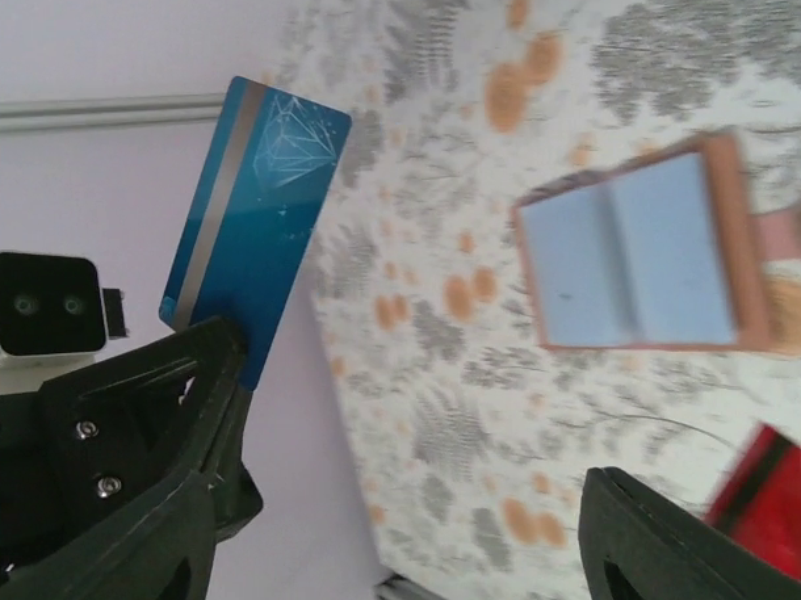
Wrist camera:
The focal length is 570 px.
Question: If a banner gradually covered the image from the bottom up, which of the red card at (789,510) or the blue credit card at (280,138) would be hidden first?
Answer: the red card

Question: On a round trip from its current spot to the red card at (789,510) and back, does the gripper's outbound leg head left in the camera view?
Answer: no

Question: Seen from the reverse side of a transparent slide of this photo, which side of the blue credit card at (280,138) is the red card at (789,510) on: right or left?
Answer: left

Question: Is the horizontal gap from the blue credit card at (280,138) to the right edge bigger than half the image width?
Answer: yes

